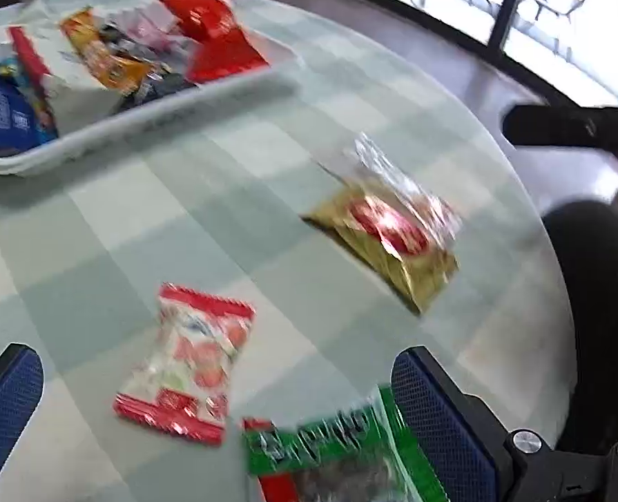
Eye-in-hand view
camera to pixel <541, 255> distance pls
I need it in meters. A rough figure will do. 0.29 m
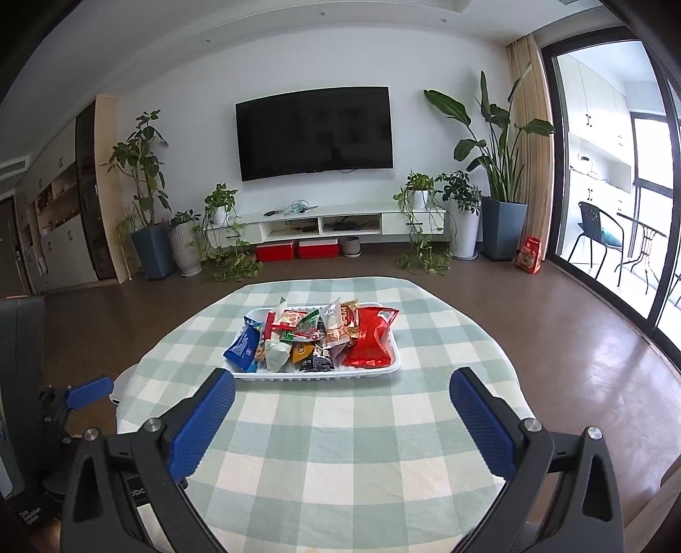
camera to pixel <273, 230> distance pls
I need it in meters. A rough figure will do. 2.22 m
